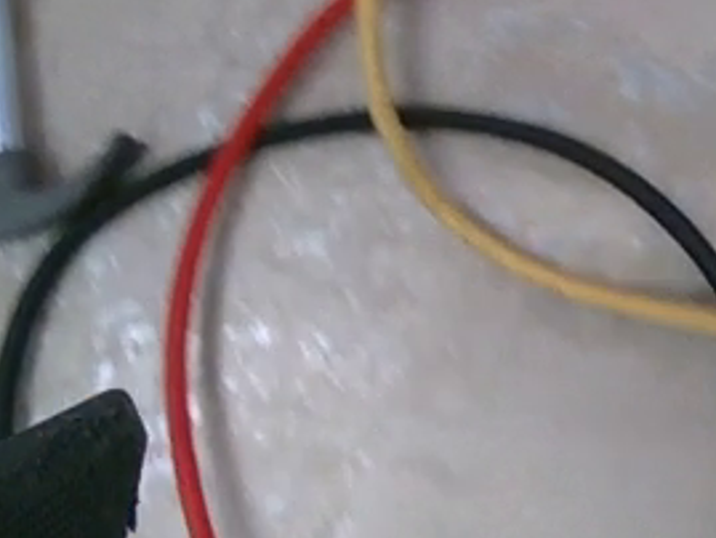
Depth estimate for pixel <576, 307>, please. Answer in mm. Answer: ~291 mm
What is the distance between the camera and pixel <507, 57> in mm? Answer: ~294 mm
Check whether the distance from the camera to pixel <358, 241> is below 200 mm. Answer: no
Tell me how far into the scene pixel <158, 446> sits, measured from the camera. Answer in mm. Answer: ~307 mm
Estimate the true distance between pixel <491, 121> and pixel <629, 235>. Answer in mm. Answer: ~46 mm
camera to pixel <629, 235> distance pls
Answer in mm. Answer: ~288 mm
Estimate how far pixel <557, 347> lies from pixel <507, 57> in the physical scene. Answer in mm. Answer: ~76 mm
